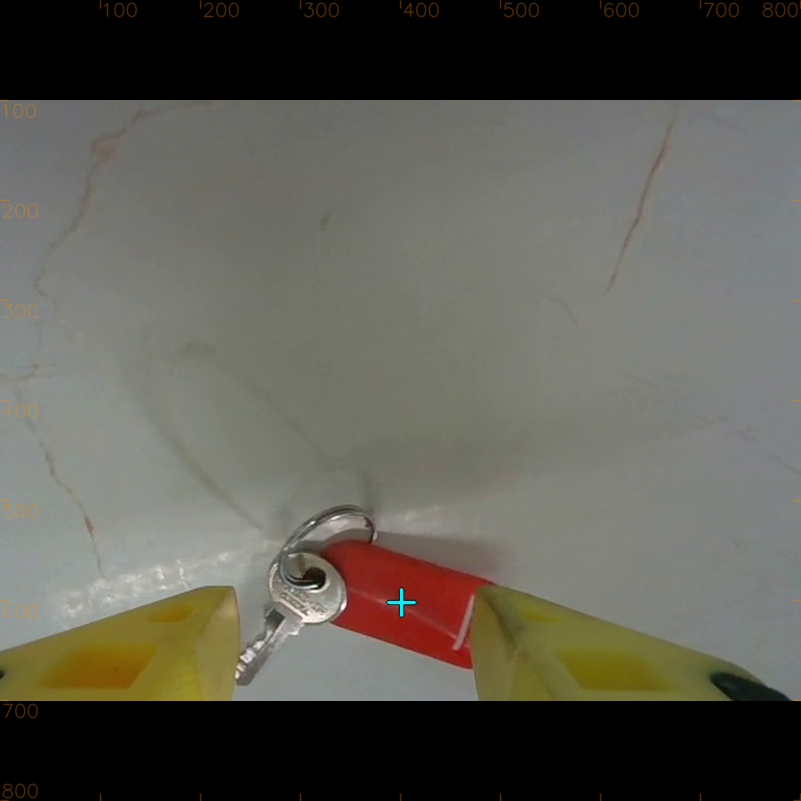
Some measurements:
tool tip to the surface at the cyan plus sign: 2.8 cm.
